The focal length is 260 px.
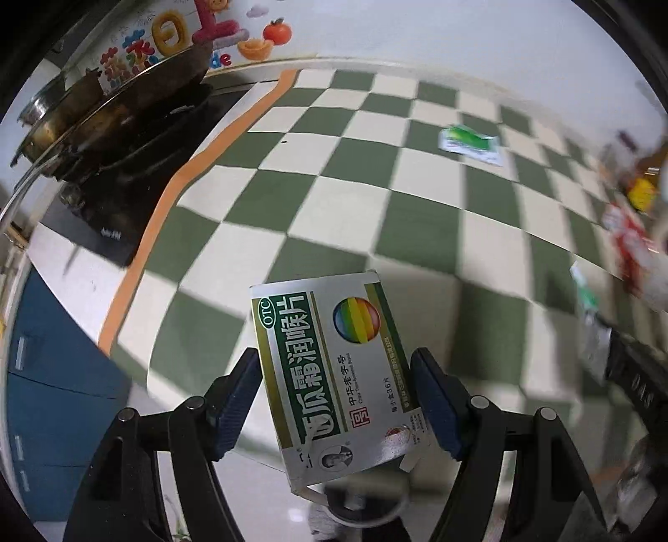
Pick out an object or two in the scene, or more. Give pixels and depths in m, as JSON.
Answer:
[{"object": "medicine box", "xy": [334, 375], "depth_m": 0.100}]

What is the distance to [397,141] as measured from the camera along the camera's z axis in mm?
274

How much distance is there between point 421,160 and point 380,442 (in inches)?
10.94

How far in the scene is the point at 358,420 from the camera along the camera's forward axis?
0.306ft

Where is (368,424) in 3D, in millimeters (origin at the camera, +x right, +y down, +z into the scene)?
(13, 57, 93)

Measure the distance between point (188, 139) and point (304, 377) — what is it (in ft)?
1.356

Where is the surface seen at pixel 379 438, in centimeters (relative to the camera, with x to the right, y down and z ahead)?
(1.8, 6.3, 9.1)

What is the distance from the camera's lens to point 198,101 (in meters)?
0.290

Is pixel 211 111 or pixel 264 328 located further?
pixel 211 111

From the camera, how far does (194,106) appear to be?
0.290 m

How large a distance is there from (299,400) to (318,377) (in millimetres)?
12

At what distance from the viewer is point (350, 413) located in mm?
94

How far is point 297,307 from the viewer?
0.109 meters

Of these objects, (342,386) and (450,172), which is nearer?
(342,386)

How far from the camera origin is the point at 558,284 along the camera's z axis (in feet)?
0.633

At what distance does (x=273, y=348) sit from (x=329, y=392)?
0.028 meters

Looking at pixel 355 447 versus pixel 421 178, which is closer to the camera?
pixel 355 447

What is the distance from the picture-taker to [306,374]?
0.320 ft
